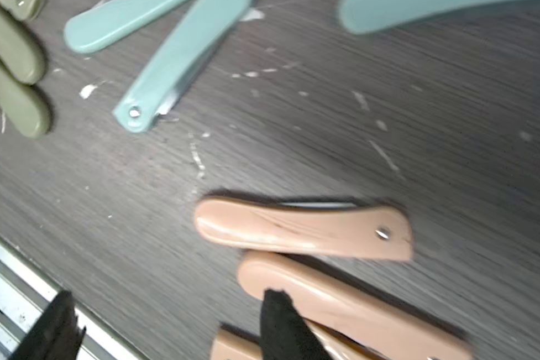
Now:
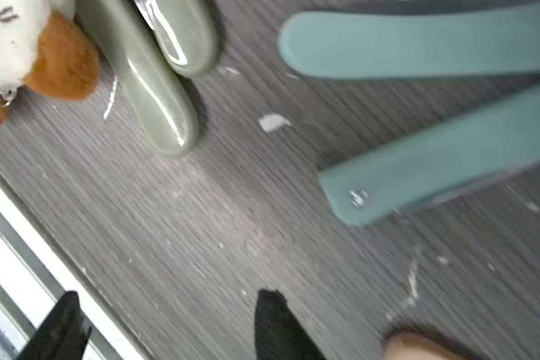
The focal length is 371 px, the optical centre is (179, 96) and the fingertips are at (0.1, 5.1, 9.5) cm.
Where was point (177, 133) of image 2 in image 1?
[35, 121]
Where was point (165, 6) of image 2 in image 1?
[6, 48]
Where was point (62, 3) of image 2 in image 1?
out of view
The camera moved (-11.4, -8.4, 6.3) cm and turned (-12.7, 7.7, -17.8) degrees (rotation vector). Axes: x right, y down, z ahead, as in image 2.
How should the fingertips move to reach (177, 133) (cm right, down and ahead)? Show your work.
Match in image 1: (35, 121)
Lens distortion: small
With the camera's turn undone = (35, 121) rotated by (12.7, -7.7, 17.8) degrees = (-17, -20)
Parallax in x = -17 - 177 = -194 px
Pixels from centre = -17 - 179 = -196 px
Depth = (focal length * move right - pixels from centre * move ahead) / parallax = (371 * (-11.4) - (-196) * 6.3) / (-194) = (-4229.4 - (-1234.8)) / (-194) = -2994.6 / (-194) = 15.4 cm
Right of the camera = (x - centre x) * depth / focal length = (177 - 179) * 15.4 / 371 = -0.1 cm
Down from the camera = (y - centre y) * depth / focal length = (133 - 96) * 15.4 / 371 = 1.5 cm
Offset = (right, down, depth) - fingertips = (-0.1, 1.5, 15.4) - (0.1, 5.1, 9.5) = (-0.2, -3.6, 5.9) cm
Is that point where the fingertips would close? no
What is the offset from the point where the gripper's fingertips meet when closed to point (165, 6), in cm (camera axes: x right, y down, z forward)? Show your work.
Match in image 1: (6, 48)
Lens distortion: small
With the camera's turn undone = (6, 48) rotated by (12.7, -7.7, 17.8) degrees = (-34, -114)
Parallax in x = -34 - 165 = -199 px
Pixels from centre = -34 - 179 = -213 px
Depth = (focal length * move right - pixels from centre * move ahead) / parallax = (371 * (-11.4) - (-213) * 6.3) / (-199) = (-4229.4 - (-1341.9)) / (-199) = -2887.5 / (-199) = 14.5 cm
Right of the camera ≈ -0.6 cm
Down from the camera ≈ -3.3 cm
Offset = (right, down, depth) - fingertips = (-0.6, -3.3, 14.5) - (0.1, 5.1, 9.5) = (-0.7, -8.4, 5.0) cm
Is that point where the fingertips would close? no
